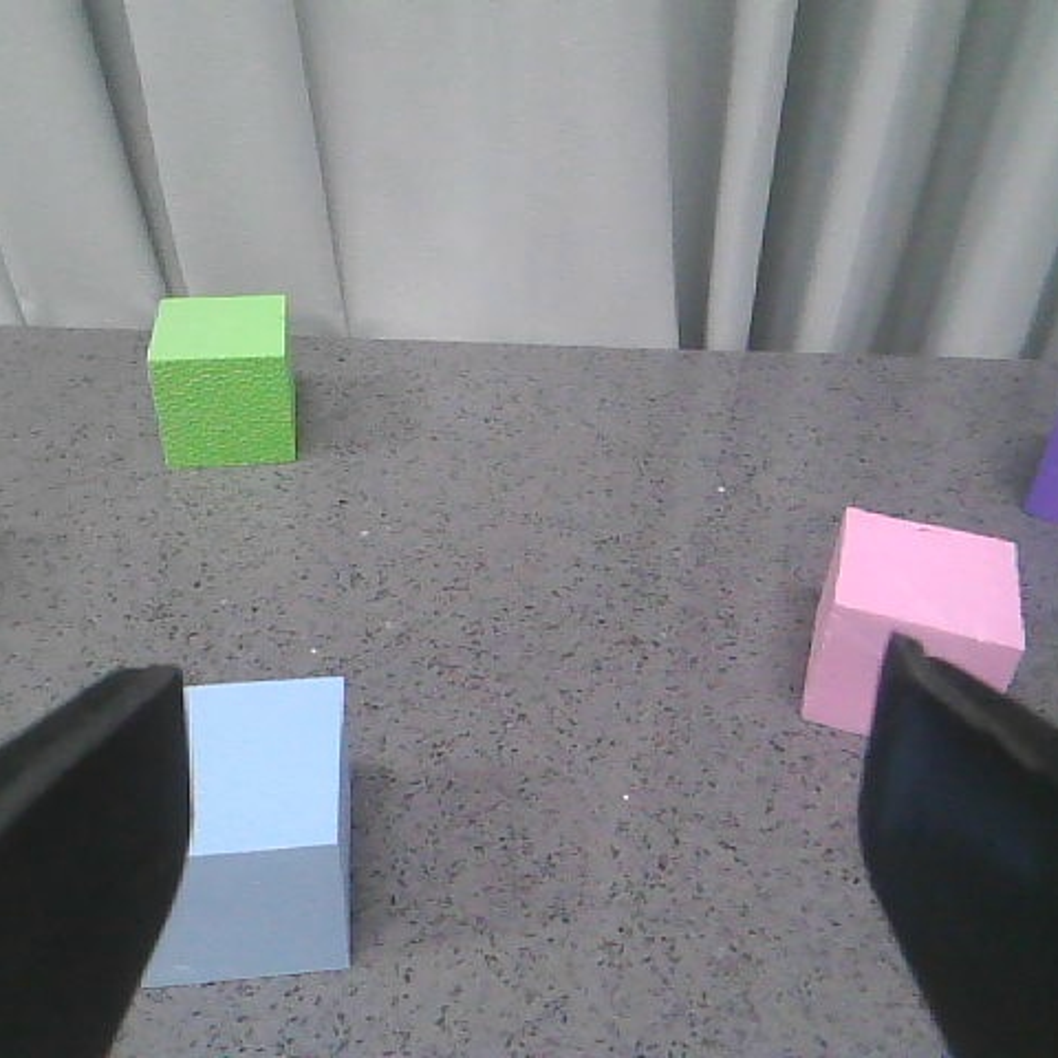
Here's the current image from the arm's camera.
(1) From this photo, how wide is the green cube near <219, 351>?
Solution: approx. 63 millimetres
